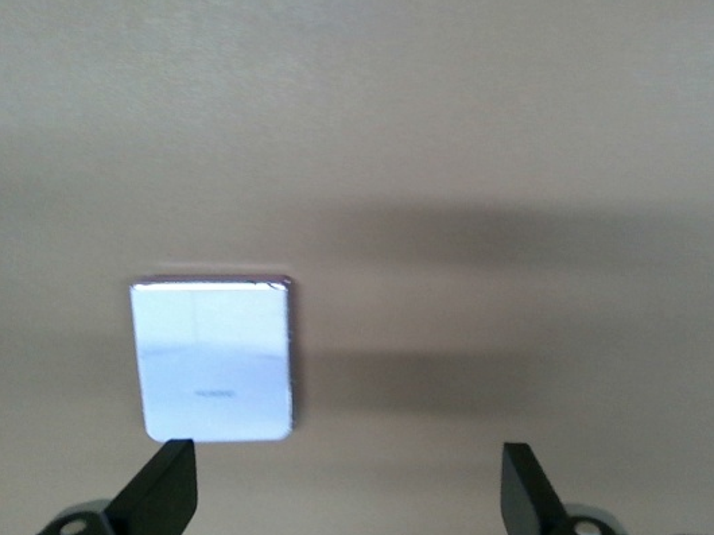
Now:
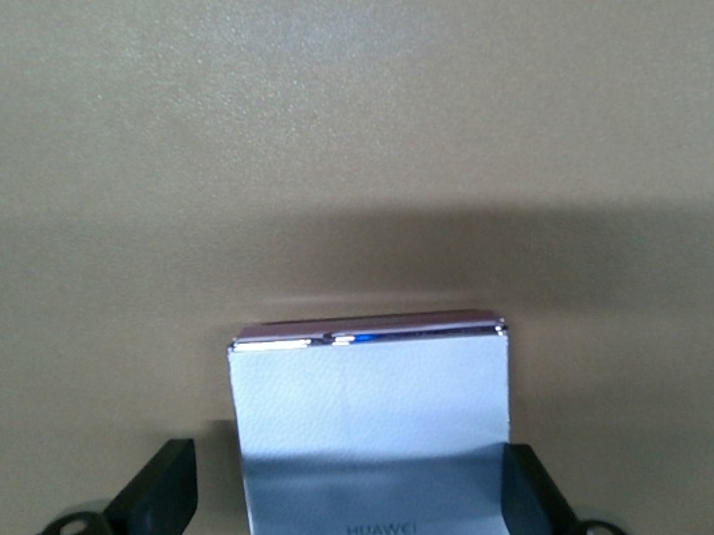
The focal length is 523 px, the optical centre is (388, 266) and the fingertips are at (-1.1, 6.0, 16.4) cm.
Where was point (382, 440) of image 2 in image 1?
[215, 342]
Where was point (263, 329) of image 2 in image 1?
[154, 278]
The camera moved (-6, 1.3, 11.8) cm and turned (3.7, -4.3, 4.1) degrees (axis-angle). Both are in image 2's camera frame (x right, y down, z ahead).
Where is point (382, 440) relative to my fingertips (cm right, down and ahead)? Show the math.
Match in image 1: (215, 342)
Lens distortion: small
With the camera's turn undone = (215, 342) rotated by (-3.7, 4.3, -4.1) degrees = (263, 386)
Parallax in x = 263 - 382 = -119 px
Pixels from centre = 263 - 388 = -125 px
Depth = (focal length * move right - pixels from centre * move ahead) / parallax = (523 * (-6) - (-125) * 11.8) / (-119) = (-3138 - (-1475)) / (-119) = -1663 / (-119) = 14.0 cm
Right of the camera = (x - centre x) * depth / focal length = (382 - 388) * 14.0 / 523 = -0.2 cm
Down from the camera = (y - centre y) * depth / focal length = (440 - 266) * 14.0 / 523 = 4.7 cm
From the fingertips = (right, down, depth) - fingertips = (-0.2, 4.7, 14.0) - (-1.1, 6.0, 16.4) = (0.9, -1.3, -2.4) cm
If I closed now, would that point be between the fingertips? maybe
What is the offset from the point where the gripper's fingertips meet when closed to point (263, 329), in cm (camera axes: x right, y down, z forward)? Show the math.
Match in image 1: (154, 278)
Lens distortion: small
With the camera's turn undone = (154, 278) rotated by (-3.7, 4.3, -4.1) degrees = (201, 326)
Parallax in x = 201 - 263 = -62 px
Pixels from centre = 201 - 388 = -187 px
Depth = (focal length * move right - pixels from centre * move ahead) / parallax = (523 * (-6) - (-187) * 11.8) / (-62) = (-3138 - (-2206.6)) / (-62) = -931.4 / (-62) = 15.0 cm
Right of the camera = (x - centre x) * depth / focal length = (263 - 388) * 15.0 / 523 = -3.6 cm
Down from the camera = (y - centre y) * depth / focal length = (329 - 266) * 15.0 / 523 = 1.8 cm
From the fingertips = (right, down, depth) - fingertips = (-3.6, 1.8, 15.0) - (-1.1, 6.0, 16.4) = (-2.5, -4.2, -1.4) cm
If I closed now, would that point be between the fingertips? no
